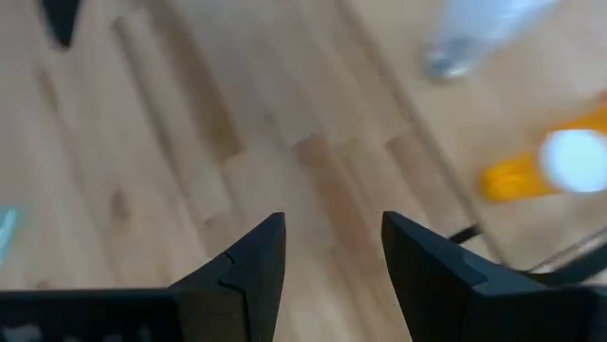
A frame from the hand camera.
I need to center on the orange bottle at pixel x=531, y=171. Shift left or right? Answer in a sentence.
The side of the gripper that the orange bottle at pixel x=531, y=171 is on is the right.
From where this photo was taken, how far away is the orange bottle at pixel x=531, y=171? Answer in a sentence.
The distance from the camera to the orange bottle at pixel x=531, y=171 is 0.141 m.
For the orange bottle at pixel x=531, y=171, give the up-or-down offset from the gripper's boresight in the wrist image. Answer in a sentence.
From the hand camera's perspective, the orange bottle at pixel x=531, y=171 is offset from the gripper centerline by 0.006 m up.
